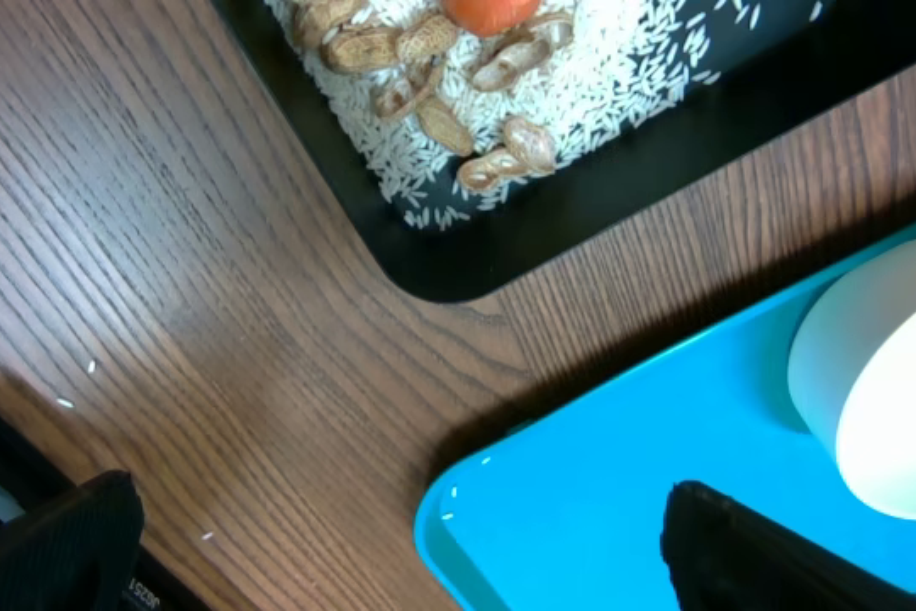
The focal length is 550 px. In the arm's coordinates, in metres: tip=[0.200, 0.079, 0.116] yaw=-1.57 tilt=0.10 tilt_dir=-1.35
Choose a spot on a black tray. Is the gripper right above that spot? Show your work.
Black tray: pixel (796, 70)
Going straight down, the gripper lands at: (372, 259)
Error right in the picture: about 0.134 m
Error up in the picture: about 0.068 m
Picture right, in the arm's axes = (cos(yaw), sin(yaw)) = (cos(-1.57), sin(-1.57)) = (0.001, -1.000)
Picture up, in the arm's axes = (-sin(yaw), cos(yaw)) = (1.000, 0.001)
Move = error right * picture right + error up * picture up = 0.134 * (0.001, -1.000) + 0.068 * (1.000, 0.001) = (0.068, -0.134) m
Goal = tip + move = (0.200, 0.079) + (0.068, -0.134) = (0.268, -0.055) m
Distance to move = sqrt(0.068^2 + (-0.134)^2) = 0.150 m
Lined up (within 0.02 m)? 0.150 >= 0.02, so no
